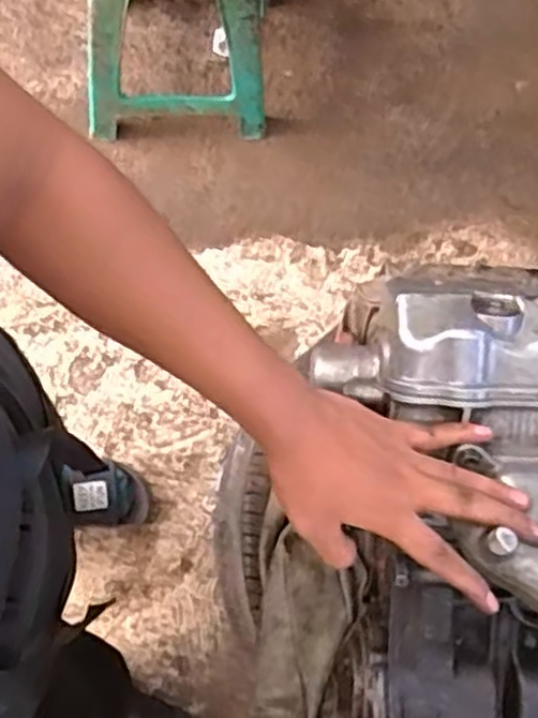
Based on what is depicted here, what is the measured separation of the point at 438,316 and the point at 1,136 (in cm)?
31.2

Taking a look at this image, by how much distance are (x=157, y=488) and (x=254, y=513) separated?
20.80 inches

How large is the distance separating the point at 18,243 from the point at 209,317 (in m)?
0.12

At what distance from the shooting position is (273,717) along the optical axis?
716 millimetres

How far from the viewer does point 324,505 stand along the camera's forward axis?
48.8cm

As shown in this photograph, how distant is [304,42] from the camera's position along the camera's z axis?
1.46 meters

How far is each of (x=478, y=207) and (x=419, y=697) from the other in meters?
1.00

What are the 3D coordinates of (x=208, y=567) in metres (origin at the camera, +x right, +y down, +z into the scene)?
(-0.101, 0.337, 1.307)

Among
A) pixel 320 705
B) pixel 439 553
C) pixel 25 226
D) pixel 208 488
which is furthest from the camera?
pixel 208 488

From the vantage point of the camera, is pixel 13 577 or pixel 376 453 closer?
pixel 13 577

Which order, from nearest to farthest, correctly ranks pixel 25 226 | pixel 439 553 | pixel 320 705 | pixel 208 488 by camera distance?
pixel 25 226 < pixel 439 553 < pixel 320 705 < pixel 208 488

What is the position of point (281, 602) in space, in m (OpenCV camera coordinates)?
(0.010, 0.221, 0.742)

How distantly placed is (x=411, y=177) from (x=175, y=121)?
1.452 ft

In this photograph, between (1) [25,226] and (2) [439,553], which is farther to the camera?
(2) [439,553]

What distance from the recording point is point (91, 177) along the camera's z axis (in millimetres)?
395

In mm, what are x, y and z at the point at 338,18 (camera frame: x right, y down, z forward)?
(133, -653, 1453)

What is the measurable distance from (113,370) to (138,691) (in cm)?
50.6

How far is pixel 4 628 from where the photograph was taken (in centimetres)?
40.6

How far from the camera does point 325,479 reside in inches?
19.10

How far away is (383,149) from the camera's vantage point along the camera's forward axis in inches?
56.69

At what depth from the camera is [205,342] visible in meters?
0.45

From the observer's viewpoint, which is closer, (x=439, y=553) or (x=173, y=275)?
(x=173, y=275)

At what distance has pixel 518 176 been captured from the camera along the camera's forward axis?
1.46 m
